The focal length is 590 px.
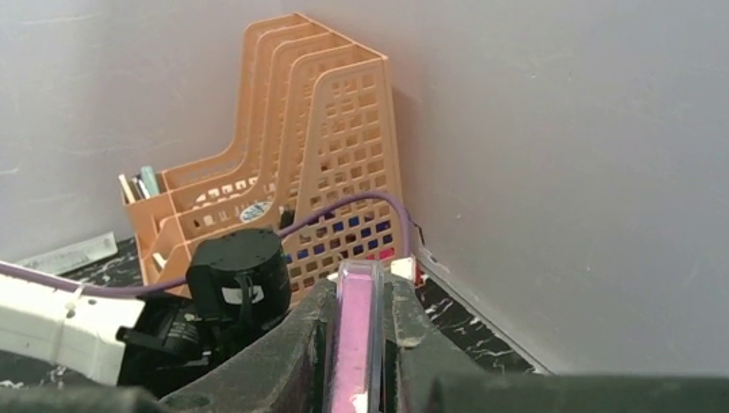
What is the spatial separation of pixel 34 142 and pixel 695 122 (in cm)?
84.9

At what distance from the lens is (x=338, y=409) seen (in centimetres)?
9.8

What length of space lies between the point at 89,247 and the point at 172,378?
0.546m

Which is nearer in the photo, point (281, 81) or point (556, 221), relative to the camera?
point (556, 221)

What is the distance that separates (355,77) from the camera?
629mm

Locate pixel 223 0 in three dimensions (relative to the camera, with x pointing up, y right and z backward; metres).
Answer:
(0.314, -0.214, -0.913)

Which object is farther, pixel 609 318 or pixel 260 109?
pixel 260 109

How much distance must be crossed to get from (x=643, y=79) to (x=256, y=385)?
0.405 m

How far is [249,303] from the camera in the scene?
1.386ft

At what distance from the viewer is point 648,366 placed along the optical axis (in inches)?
18.73

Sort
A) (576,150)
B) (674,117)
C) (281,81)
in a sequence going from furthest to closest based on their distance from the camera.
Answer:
(281,81) → (576,150) → (674,117)

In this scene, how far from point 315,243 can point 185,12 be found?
43.7 centimetres

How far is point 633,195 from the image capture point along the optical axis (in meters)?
0.442

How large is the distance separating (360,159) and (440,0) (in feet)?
0.634

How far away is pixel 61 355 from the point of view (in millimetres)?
451

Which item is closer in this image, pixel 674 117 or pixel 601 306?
pixel 674 117

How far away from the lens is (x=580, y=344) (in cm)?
54.3

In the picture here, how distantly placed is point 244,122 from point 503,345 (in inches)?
20.89

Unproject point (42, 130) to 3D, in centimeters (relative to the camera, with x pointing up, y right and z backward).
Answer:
(10.9, -46.3, -86.3)

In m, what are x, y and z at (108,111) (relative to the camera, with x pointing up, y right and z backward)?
(0.141, -0.382, -0.896)

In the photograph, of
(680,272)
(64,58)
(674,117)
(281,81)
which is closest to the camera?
(674,117)

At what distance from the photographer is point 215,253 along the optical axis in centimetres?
43.0

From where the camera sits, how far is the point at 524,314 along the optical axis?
0.612 m
